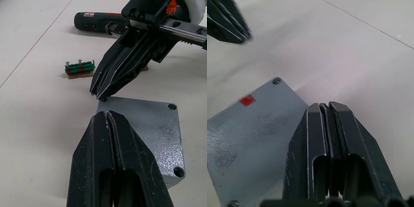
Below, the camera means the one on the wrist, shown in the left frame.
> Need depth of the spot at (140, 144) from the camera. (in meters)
0.069 meters
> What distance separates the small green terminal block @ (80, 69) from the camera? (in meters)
0.262 meters
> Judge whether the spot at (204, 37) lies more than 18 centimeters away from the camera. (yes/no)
no
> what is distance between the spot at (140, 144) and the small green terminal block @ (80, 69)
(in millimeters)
211 millimeters
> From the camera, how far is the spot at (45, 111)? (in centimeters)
22.6 centimeters
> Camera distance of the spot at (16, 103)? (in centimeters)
23.6 centimeters
